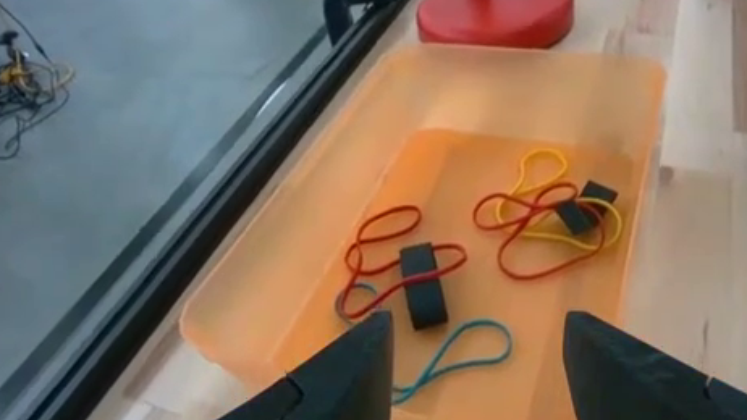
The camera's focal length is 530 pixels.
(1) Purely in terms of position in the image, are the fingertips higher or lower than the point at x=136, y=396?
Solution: higher
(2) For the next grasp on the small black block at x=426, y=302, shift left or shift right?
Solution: left
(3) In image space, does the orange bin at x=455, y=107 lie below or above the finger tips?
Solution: above
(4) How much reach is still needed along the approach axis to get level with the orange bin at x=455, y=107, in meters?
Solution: 0.31
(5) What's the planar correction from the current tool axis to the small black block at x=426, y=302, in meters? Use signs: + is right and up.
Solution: (-0.01, -0.07)
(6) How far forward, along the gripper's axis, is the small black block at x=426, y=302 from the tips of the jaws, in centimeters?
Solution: 15
